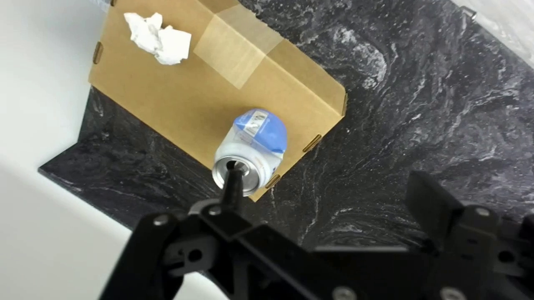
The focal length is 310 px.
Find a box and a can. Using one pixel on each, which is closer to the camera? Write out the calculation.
Box: at (245, 71), depth ~ 38.4 cm
Can: at (253, 147), depth ~ 32.8 cm
Comparison: 32.8 < 38.4
Answer: can
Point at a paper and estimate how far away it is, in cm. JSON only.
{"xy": [165, 42], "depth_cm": 36.1}
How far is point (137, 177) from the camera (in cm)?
67.2
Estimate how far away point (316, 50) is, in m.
0.426
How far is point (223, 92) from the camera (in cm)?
40.9
